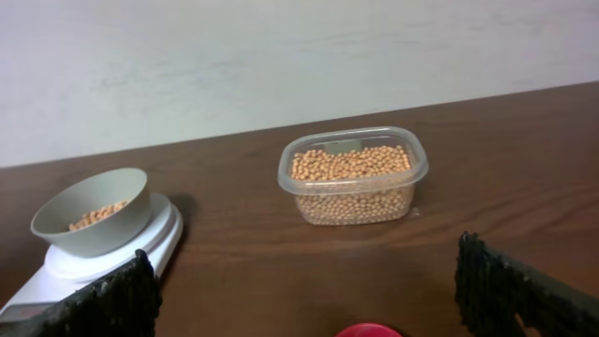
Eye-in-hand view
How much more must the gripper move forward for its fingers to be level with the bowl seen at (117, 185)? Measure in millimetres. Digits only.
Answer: 268
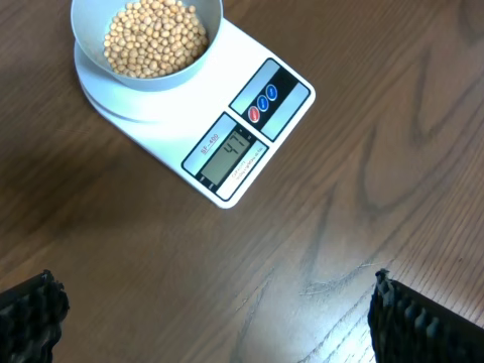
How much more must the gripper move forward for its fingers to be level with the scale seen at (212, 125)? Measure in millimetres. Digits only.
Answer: 228
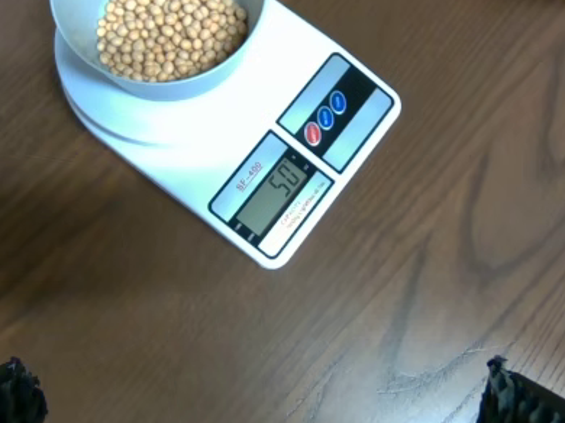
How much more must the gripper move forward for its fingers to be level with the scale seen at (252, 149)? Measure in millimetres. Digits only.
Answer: 228
